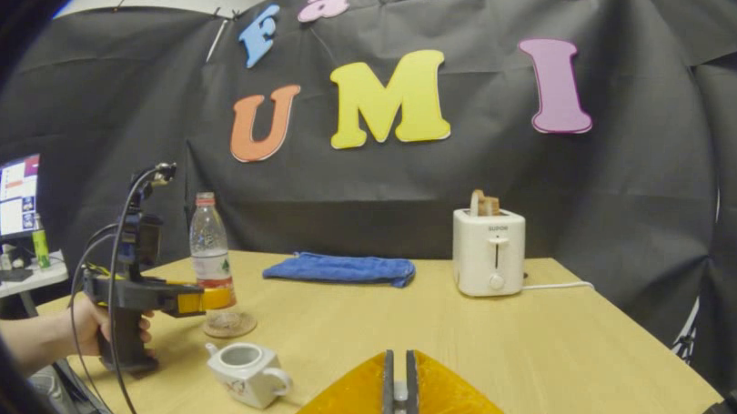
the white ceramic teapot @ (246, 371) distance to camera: 20.0 cm.
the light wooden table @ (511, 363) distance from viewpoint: 25.2 cm.
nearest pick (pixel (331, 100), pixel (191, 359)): Pixel (191, 359).
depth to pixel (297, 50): 91.9 cm.
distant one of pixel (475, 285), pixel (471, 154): Pixel (471, 154).
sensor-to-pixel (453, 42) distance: 66.6 cm.
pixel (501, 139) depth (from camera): 62.3 cm.
